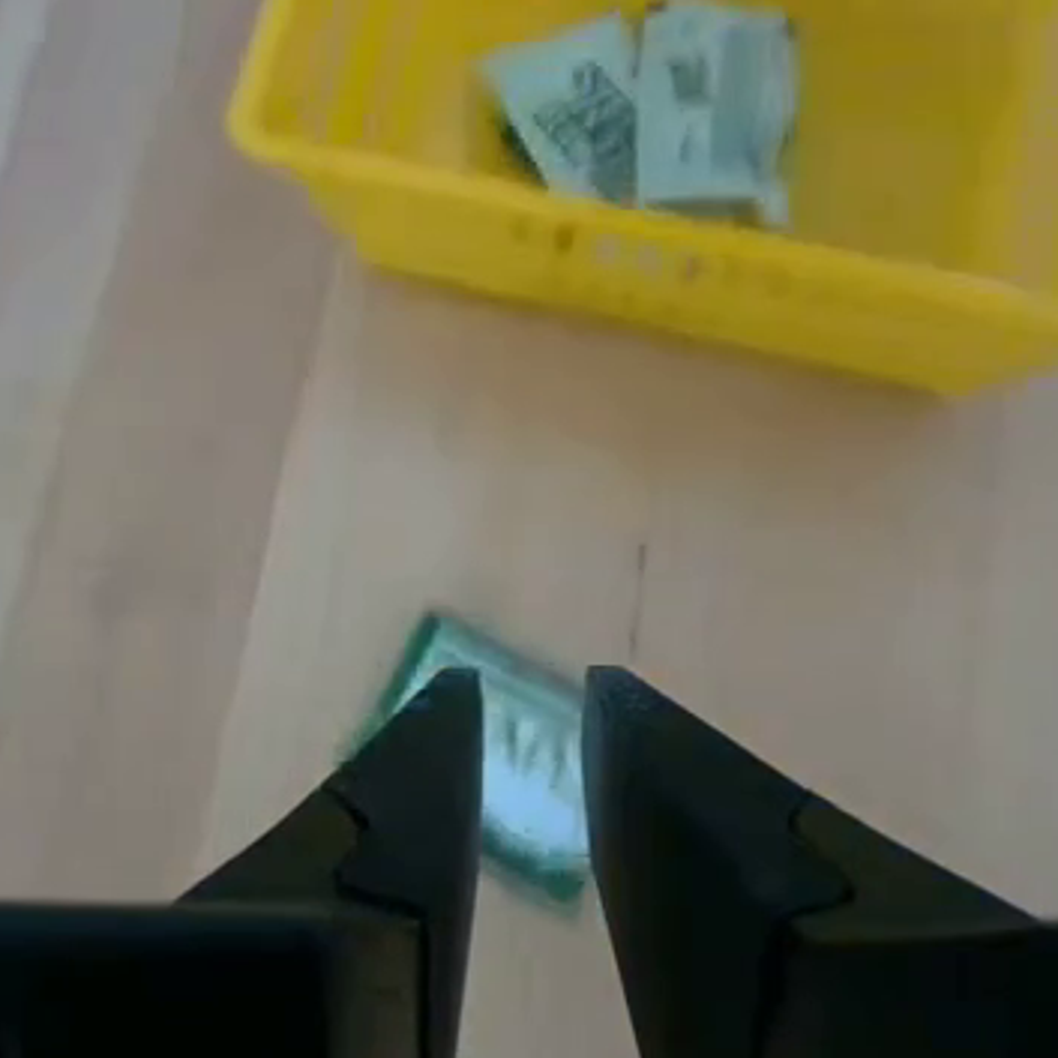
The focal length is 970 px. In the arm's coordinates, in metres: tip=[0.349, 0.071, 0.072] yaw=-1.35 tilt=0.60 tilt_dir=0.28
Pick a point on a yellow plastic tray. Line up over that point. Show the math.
Yellow plastic tray: at (1035, 148)
Where the gripper would land: (484, 744)
Offset right in the picture ≈ 0.107 m
Offset up in the picture ≈ 0.111 m
Picture right, in the arm's axes = (cos(yaw), sin(yaw)) = (cos(-1.35), sin(-1.35)) = (0.219, -0.976)
Picture up, in the arm's axes = (-sin(yaw), cos(yaw)) = (0.976, 0.219)
Move = offset right × picture right + offset up × picture up = 0.107 × (0.219, -0.976) + 0.111 × (0.976, 0.219) = (0.132, -0.080) m
Target = tip + move = (0.349, 0.071) + (0.132, -0.080) = (0.481, -0.009) m
Distance to move = √(0.132² + (-0.080)²) = 0.154 m
Lined up already (within 0.02 m)? 0.154 ≥ 0.02, so no
